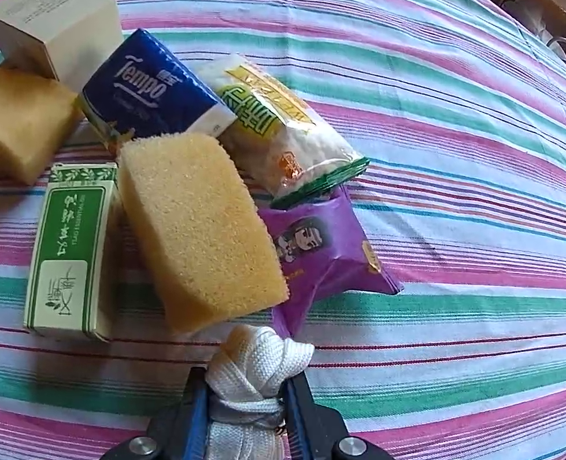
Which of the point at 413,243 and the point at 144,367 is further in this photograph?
the point at 413,243

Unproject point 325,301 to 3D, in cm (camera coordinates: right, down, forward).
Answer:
(1.8, 3.0, 14.7)

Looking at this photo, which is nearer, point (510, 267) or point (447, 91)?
point (510, 267)

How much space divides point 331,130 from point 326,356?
100 mm

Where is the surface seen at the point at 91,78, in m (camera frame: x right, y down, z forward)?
(-0.093, -0.079, 0.148)

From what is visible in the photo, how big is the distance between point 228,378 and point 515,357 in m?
0.156

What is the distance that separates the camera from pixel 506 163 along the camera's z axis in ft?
0.674

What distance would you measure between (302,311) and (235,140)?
8.5 cm

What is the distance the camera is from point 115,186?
12.8 centimetres

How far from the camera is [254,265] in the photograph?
98 mm

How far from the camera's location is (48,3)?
0.459 feet

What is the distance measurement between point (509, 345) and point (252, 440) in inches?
5.68

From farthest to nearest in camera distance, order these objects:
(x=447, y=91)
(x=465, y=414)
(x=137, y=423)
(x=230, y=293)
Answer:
(x=447, y=91), (x=465, y=414), (x=137, y=423), (x=230, y=293)

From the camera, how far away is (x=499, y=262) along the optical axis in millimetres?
173

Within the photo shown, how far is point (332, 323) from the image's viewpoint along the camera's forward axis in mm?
144

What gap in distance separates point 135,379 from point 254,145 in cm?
11.1

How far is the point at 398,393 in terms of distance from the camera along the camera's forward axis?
0.137 meters

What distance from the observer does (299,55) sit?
0.675 ft

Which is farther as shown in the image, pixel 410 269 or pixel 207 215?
pixel 410 269

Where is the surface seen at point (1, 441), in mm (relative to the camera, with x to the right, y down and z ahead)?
(-120, 88, 95)

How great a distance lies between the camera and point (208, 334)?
13.3cm

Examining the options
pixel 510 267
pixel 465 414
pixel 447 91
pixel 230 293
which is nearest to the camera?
pixel 230 293

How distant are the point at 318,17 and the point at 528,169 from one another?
0.601 feet
